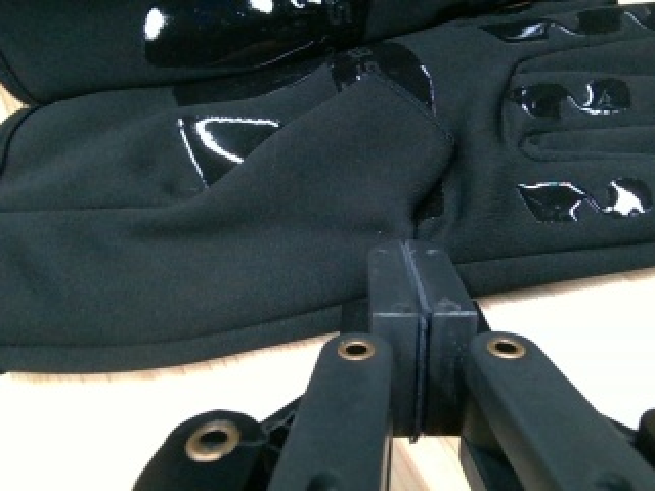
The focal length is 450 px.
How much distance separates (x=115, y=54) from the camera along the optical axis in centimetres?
17.0

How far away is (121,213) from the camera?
138mm

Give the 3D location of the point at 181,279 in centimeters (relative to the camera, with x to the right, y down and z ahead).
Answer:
(-3.9, 0.9, 12.2)

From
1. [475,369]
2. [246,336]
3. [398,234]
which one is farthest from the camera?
[398,234]

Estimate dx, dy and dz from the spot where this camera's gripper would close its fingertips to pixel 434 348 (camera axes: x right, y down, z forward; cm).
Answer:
(0.0, 1.1, -3.7)

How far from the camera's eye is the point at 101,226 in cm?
13.7

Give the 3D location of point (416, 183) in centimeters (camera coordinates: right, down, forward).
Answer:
(2.9, -2.0, 14.2)

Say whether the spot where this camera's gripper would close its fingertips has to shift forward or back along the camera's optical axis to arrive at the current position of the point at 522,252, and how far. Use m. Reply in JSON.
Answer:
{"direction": "forward", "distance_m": 0.022}

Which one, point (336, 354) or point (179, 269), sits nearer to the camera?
point (336, 354)

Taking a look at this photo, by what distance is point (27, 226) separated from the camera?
138 millimetres

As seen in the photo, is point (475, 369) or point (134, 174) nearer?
point (475, 369)

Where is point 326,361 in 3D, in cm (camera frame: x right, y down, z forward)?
(0.0, 1.7, 6.5)

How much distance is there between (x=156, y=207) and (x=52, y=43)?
0.273 ft

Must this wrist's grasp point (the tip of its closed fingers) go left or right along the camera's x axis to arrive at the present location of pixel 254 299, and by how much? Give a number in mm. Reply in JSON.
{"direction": "left", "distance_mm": 37}

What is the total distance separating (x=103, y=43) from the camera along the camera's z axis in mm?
169

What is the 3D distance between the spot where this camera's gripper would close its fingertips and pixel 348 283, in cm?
1.6

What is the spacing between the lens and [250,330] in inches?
4.62

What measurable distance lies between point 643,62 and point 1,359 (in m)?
0.24

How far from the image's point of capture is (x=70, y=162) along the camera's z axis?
0.15 metres

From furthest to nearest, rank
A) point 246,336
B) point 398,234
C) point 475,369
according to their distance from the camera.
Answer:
1. point 398,234
2. point 246,336
3. point 475,369

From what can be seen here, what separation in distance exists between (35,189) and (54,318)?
5.0cm

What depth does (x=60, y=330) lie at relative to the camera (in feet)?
0.38

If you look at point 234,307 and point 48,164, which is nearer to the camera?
point 234,307

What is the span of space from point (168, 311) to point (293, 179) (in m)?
0.05

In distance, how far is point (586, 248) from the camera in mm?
132

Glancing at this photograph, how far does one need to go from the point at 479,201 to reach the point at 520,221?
0.01m

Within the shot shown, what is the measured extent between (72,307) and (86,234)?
2.6 cm
